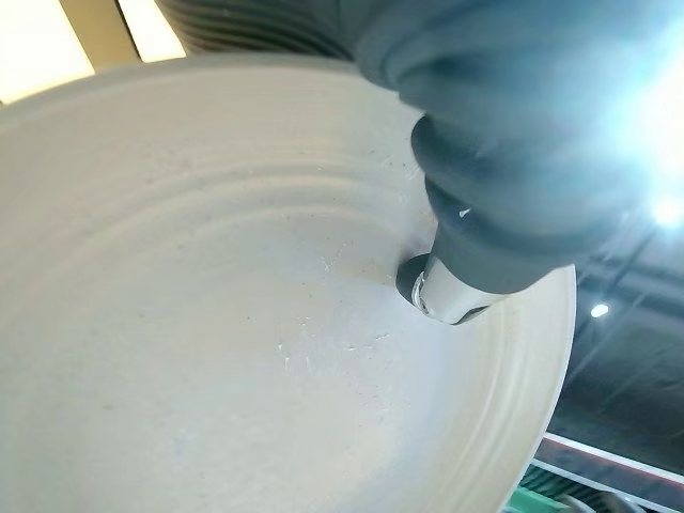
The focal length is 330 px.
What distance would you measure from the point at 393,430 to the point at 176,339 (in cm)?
8.3

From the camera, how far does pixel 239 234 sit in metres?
0.079

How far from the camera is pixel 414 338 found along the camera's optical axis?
0.116m

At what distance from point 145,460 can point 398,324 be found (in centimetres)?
8.0

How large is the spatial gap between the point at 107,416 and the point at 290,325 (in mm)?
49

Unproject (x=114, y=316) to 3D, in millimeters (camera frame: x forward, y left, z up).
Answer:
(74, 52, -9)

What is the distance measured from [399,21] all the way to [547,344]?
0.421ft

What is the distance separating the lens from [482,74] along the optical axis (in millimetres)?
37

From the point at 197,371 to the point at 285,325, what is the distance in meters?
0.027

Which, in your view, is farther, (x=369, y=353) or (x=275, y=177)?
(x=369, y=353)

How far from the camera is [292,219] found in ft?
0.275

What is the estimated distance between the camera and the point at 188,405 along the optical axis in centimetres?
9.2

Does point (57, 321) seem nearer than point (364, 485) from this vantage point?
Yes

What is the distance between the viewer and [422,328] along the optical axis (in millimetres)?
116

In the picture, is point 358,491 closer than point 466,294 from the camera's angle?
No

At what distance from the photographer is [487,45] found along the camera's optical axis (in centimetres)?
3.5

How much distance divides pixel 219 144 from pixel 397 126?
0.114 ft

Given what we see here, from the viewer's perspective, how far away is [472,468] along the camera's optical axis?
0.137 m

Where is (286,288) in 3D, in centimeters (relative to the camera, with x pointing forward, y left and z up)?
(9.6, 1.8, -0.3)

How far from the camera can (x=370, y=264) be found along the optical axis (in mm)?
102

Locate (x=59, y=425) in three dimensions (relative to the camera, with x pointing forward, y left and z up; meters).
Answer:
(0.075, 0.065, -0.034)
